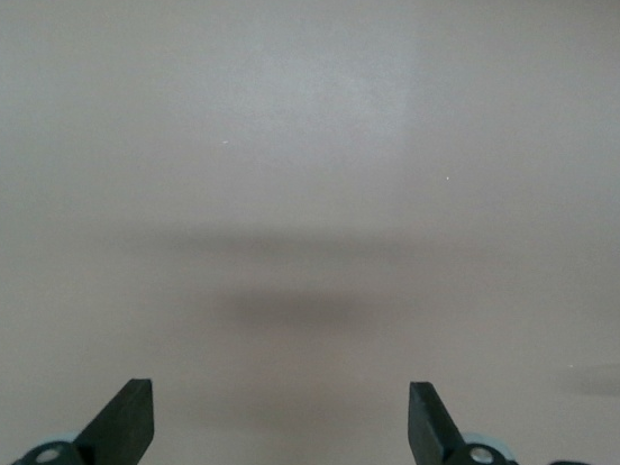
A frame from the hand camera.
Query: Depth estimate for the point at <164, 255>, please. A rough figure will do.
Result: about 55 cm
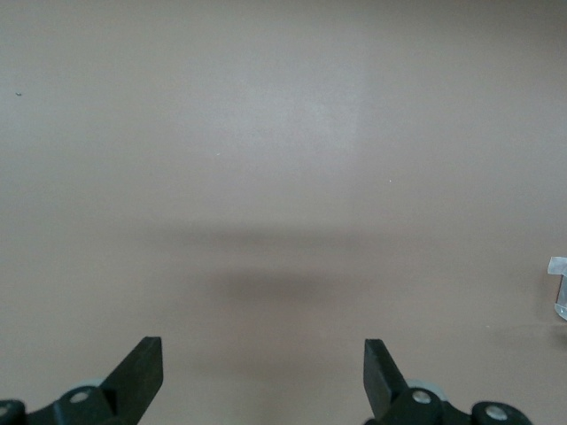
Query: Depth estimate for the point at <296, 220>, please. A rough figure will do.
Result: about 56 cm
